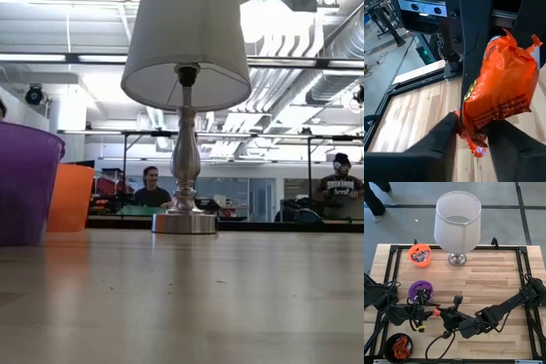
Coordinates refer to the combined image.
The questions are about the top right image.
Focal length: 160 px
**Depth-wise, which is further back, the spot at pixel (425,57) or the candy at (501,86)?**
the spot at pixel (425,57)

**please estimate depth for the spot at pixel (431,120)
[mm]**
582 millimetres

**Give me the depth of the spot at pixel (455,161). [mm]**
428 millimetres

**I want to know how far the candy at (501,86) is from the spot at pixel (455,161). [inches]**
16.0 inches

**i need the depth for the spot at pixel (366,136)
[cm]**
64.3 centimetres

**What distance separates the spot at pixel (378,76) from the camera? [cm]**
361.9 centimetres

